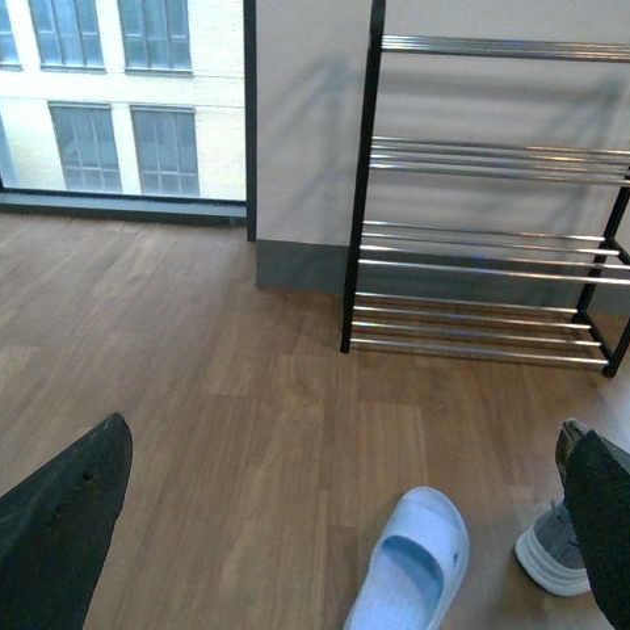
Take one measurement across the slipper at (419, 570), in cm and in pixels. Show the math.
Physical size ≈ 9.4 cm
Edges: (373, 553), (458, 585)
Size in pixels = √((458 − 373)² + (585 − 553)²) = 91 px
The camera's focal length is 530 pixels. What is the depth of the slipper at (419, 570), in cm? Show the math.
Depth = focal length × physical size / size in pixels = 530 × 9.4 / 91 = 54.7 cm
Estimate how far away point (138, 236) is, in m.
1.456
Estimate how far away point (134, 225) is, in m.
1.532
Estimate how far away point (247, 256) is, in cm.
134.5
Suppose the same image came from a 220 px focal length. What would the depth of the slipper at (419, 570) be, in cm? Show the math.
Depth = focal length × physical size / size in pixels = 220 × 9.4 / 91 = 22.7 cm
